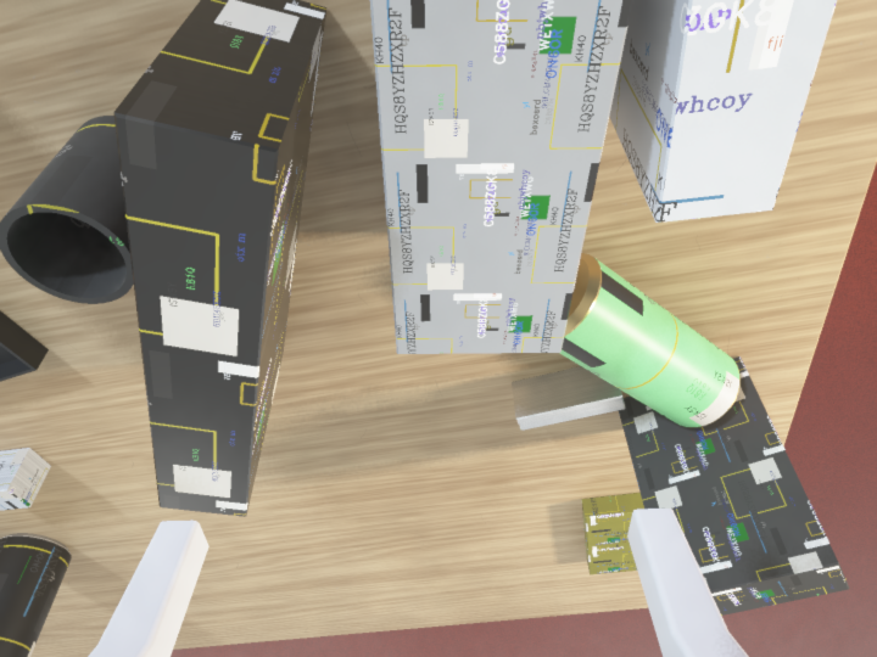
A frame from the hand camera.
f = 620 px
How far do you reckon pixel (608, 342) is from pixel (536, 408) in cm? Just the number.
10
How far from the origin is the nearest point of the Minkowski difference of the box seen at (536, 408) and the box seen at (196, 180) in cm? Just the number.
15
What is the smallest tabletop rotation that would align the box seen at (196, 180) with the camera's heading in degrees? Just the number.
15
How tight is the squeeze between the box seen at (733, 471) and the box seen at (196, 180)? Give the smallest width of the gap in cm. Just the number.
23
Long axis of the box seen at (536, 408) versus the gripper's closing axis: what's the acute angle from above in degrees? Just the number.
17
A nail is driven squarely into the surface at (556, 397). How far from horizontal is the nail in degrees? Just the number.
0
